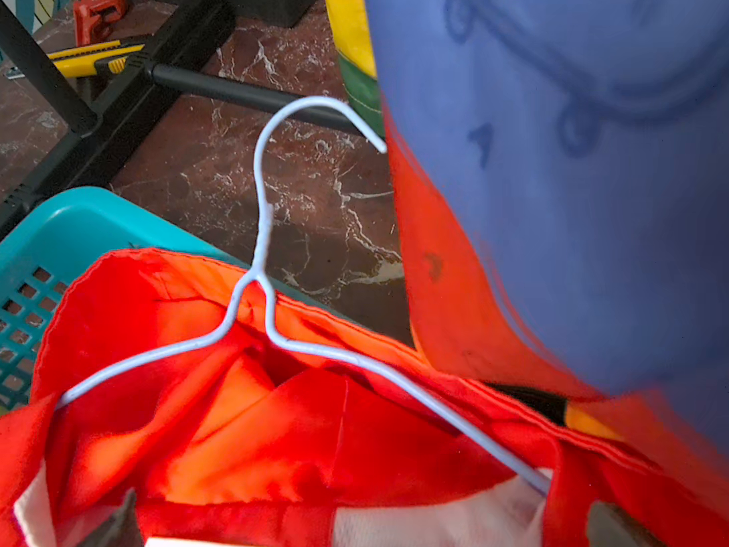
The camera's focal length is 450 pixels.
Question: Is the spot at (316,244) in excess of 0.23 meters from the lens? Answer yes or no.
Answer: Yes

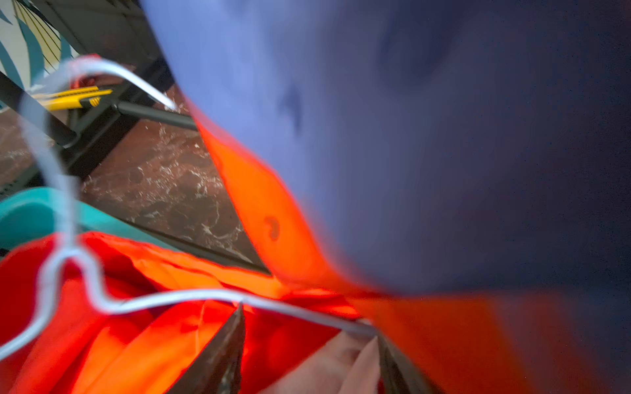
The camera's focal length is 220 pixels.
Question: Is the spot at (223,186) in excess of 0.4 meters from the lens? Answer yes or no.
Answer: No

